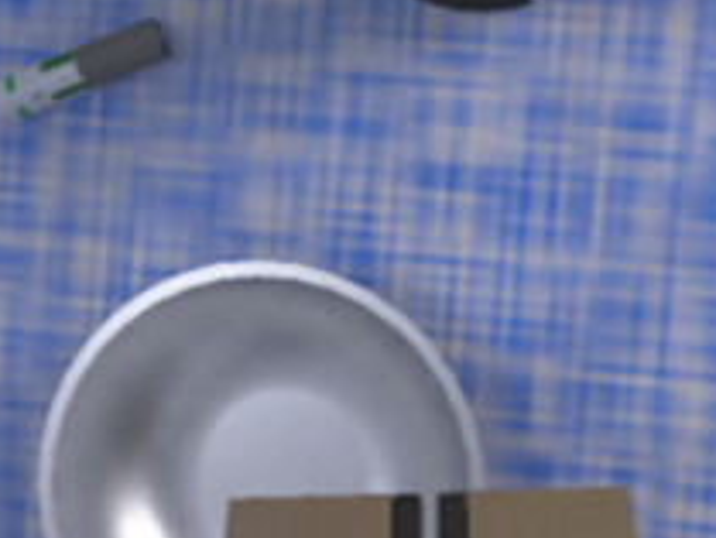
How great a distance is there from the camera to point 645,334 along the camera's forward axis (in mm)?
409

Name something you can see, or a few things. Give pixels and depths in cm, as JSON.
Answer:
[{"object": "bowl", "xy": [224, 426], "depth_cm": 42.3}, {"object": "battery", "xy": [80, 70], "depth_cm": 42.0}]

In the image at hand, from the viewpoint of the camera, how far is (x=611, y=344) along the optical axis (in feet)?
1.35

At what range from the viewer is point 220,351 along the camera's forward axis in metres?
0.42

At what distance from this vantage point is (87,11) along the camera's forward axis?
0.43m

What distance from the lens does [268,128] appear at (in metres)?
0.42

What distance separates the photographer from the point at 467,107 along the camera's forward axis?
41.4 cm

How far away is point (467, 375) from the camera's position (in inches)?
16.40

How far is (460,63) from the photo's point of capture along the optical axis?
0.41m
